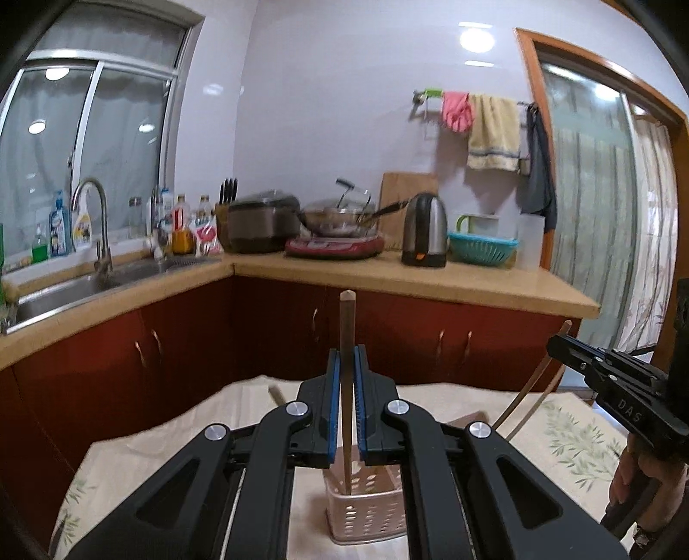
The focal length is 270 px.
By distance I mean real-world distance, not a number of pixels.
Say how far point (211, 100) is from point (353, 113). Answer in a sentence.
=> As the crow flies, point (211, 100) to point (353, 113) is 862 mm.
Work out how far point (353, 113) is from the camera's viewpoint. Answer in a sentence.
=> The camera sees point (353, 113) at a depth of 1094 mm.
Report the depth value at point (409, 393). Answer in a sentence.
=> The image puts point (409, 393) at a depth of 524 mm.
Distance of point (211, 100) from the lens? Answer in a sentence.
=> The image puts point (211, 100) at a depth of 1105 mm.
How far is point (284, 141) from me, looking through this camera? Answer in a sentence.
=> From where the picture was taken, point (284, 141) is about 1261 mm away.
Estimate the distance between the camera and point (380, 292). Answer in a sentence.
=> In camera coordinates, point (380, 292) has a depth of 675 mm.
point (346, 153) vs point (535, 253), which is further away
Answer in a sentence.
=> Comparing point (535, 253) and point (346, 153), the more distant object is point (346, 153).
